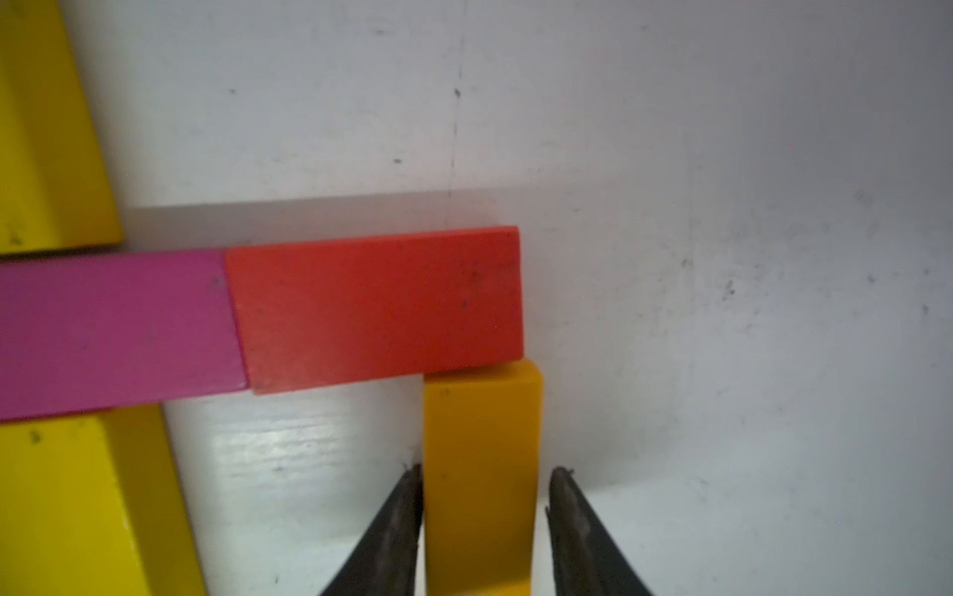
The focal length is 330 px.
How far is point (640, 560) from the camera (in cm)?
11.6
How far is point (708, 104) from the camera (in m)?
0.086
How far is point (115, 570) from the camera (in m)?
0.072
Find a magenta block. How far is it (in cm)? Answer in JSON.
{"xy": [117, 328], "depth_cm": 6.0}
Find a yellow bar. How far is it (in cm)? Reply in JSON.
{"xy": [94, 524], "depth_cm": 6.9}
